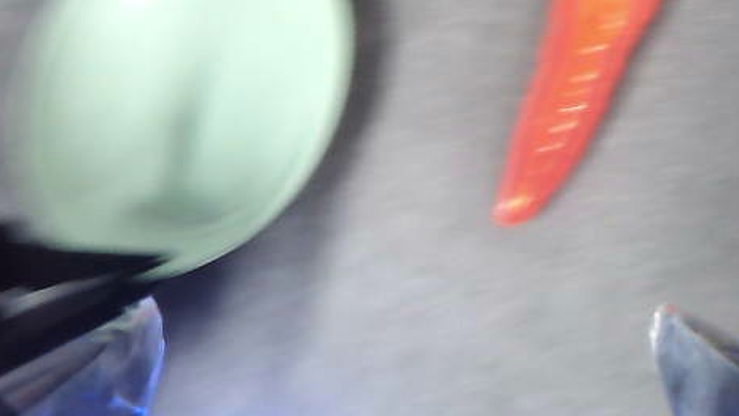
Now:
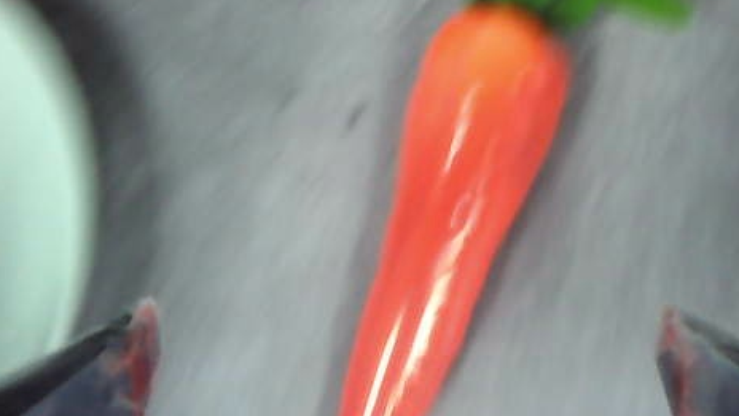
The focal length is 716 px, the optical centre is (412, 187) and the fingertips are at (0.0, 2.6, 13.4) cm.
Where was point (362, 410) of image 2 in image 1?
[526, 159]
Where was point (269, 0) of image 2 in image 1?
out of view
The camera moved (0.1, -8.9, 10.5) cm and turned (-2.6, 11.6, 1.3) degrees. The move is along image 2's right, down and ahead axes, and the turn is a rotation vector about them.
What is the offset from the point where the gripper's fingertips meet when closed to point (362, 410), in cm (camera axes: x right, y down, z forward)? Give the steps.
Same point in image 1: (526, 159)
Lens distortion: small
Without the rotation = (526, 159) rotated by (2.6, -11.6, -1.3) degrees = (379, 126)
Disparity in y = 126 - 410 = -284 px
Pixels from centre = 126 - 187 = -61 px
Depth = (focal length · move down - pixels from centre · move ahead) / disparity = (716 · (-8.9) - (-61) · 10.5) / (-284) = (-6372.4 - (-640.5)) / (-284) = -5731.9 / (-284) = 20.2 cm
Right of the camera = (x - centre x) · depth / focal length = (362 - 412) · 20.2 / 716 = -1.4 cm
Down from the camera = (y - centre y) · depth / focal length = (410 - 187) · 20.2 / 716 = 6.3 cm
Offset = (right, down, depth) - fingertips = (-1.4, 6.3, 20.2) - (0.0, 2.6, 13.4) = (-1.4, 3.7, 6.8) cm
Would closing now pinch that exact spot? no
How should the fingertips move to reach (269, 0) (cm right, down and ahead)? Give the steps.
Same point in image 1: out of view, so can't triangulate
Depth ≈ 24.8 cm
Right of the camera = (x - centre x) · depth / focal length = (269 - 412) · 24.8 / 716 = -5.0 cm
Down from the camera = (y - centre y) · depth / focal length = (0 - 187) · 24.8 / 716 = -6.5 cm
Offset = (right, down, depth) - fingertips = (-5.0, -6.5, 24.8) - (0.0, 2.6, 13.4) = (-5.0, -9.1, 11.4) cm
Would closing now pinch that exact spot? no
